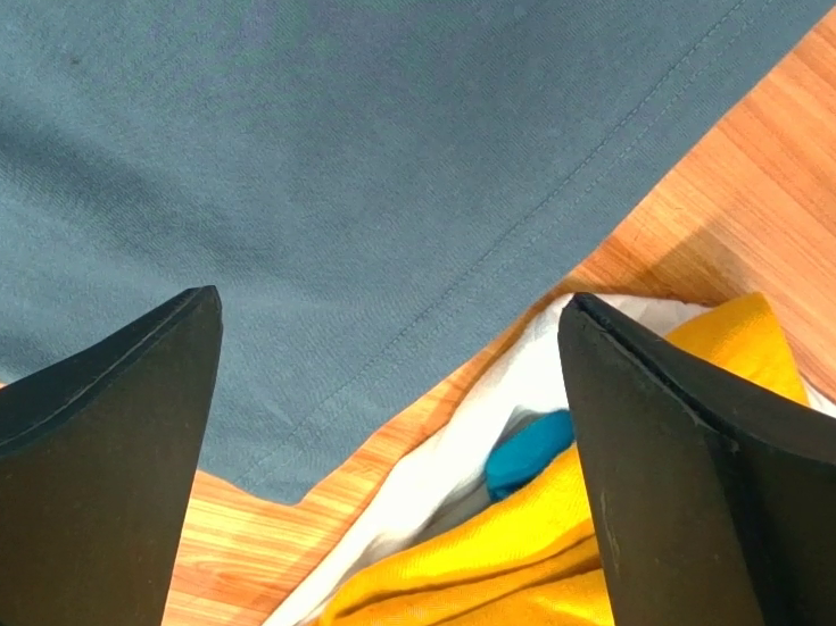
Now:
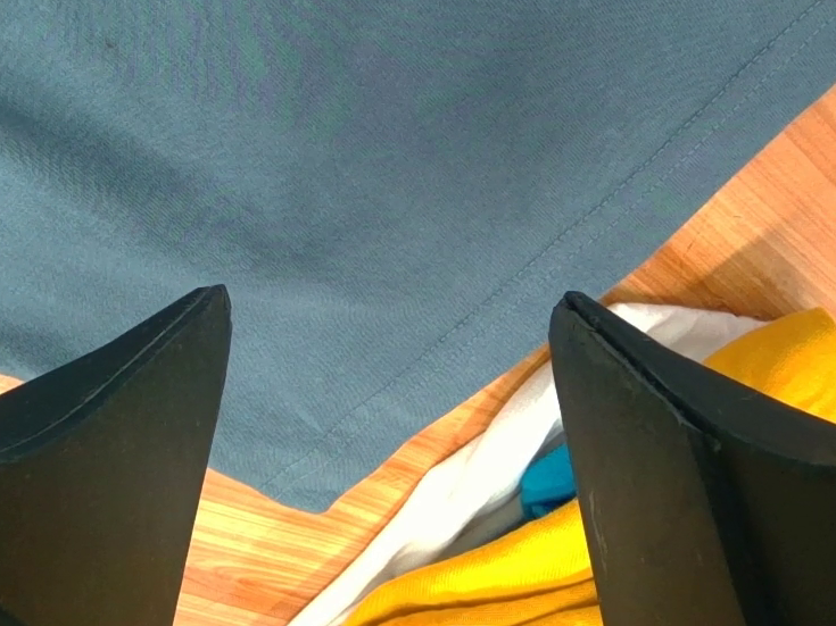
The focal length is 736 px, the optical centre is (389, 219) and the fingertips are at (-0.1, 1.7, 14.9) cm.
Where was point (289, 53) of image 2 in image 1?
[244, 65]
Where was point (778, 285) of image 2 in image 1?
[723, 273]
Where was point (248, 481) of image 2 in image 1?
[222, 475]
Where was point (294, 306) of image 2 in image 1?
[260, 304]
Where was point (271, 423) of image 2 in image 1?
[242, 417]
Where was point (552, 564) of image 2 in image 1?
[514, 544]
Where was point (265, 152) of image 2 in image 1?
[226, 159]
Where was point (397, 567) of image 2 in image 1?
[372, 556]
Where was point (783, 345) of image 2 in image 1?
[723, 328]
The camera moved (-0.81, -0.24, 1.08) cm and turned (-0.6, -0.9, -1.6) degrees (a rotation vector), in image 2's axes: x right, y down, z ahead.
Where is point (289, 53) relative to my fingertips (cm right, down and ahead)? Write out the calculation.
Match in image 1: (244, 65)
Lens distortion: small
Corrected for the turn = (244, 65) rotated by (0.6, 0.9, 1.6) degrees = (260, 54)
Shift in x = 260 - 289 = -29 px
Pixels from centre = 260 - 389 = -129 px
Depth = (focal length · move right - pixels from centre · move ahead) / shift = (736 · (-0.81) - (-129) · 1.08) / (-29) = (-596.16 - (-139.32)) / (-29) = -456.84 / (-29) = 15.8 cm
Right of the camera = (x - centre x) · depth / focal length = (289 - 389) · 15.8 / 736 = -2.1 cm
Down from the camera = (y - centre y) · depth / focal length = (53 - 219) · 15.8 / 736 = -3.6 cm
Offset = (right, down, depth) - fingertips = (-2.1, -3.6, 15.8) - (-0.1, 1.7, 14.9) = (-2.0, -5.3, 0.9) cm
Would the fingertips close on that exact spot? no
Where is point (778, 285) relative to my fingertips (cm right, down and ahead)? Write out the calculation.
Match in image 1: (723, 273)
Lens distortion: small
Corrected for the turn = (723, 273) rotated by (0.6, 0.9, 1.6) degrees = (735, 275)
Shift in x = 735 - 778 = -43 px
Pixels from centre = 735 - 389 = 346 px
Depth = (focal length · move right - pixels from centre · move ahead) / shift = (736 · (-0.81) - 346 · 1.08) / (-43) = (-596.16 - 373.68) / (-43) = -969.84 / (-43) = 22.6 cm
Right of the camera = (x - centre x) · depth / focal length = (778 - 389) · 22.6 / 736 = 11.9 cm
Down from the camera = (y - centre y) · depth / focal length = (285 - 219) · 22.6 / 736 = 2.0 cm
Offset = (right, down, depth) - fingertips = (11.9, 2.0, 22.6) - (-0.1, 1.7, 14.9) = (12.0, 0.3, 7.7) cm
Would the fingertips close on that exact spot? no
